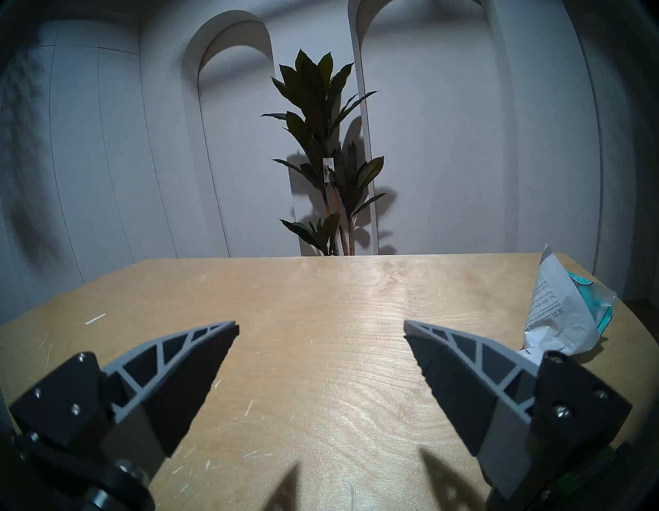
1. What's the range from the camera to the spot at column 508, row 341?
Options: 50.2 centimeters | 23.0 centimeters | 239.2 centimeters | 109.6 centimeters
23.0 centimeters
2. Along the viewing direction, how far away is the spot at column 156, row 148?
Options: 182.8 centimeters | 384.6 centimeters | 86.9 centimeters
182.8 centimeters
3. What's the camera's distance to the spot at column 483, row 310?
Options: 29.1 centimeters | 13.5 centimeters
29.1 centimeters
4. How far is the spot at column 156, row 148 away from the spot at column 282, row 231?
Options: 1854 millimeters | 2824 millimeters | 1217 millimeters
1217 millimeters
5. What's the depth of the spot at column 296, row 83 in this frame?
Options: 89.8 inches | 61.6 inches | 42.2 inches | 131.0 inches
42.2 inches
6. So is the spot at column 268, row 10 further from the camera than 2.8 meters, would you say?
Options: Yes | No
No
